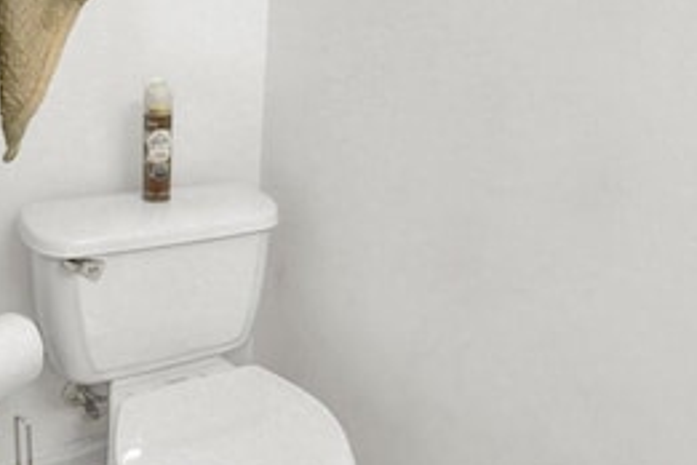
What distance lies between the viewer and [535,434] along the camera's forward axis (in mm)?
1045

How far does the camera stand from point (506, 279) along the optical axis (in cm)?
104

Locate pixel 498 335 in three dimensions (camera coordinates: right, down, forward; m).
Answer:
(0.22, 0.14, 1.07)

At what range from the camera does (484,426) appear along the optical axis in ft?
3.68

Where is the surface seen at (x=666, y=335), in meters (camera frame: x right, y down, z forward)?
(0.37, 0.11, 0.86)

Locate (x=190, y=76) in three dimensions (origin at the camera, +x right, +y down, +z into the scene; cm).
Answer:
(-33, -33, 140)

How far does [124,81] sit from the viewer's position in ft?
4.35

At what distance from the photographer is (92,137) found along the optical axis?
1.33 meters

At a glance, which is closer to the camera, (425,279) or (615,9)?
(615,9)

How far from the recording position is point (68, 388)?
1.47m

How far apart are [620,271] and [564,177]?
0.13 m

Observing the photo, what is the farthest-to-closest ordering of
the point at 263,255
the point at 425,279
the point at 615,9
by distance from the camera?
the point at 263,255 > the point at 425,279 > the point at 615,9

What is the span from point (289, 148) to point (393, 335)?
0.45 meters

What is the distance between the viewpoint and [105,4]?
48.9 inches

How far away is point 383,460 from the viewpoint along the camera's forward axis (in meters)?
1.36

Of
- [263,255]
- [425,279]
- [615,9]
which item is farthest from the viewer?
[263,255]

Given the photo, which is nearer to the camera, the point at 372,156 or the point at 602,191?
the point at 602,191

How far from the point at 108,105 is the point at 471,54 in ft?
2.38

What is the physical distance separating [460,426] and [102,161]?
0.82 meters

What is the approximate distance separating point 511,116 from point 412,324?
41 centimetres

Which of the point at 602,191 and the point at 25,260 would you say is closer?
the point at 602,191

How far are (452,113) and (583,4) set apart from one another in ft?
0.86

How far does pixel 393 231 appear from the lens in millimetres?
1210
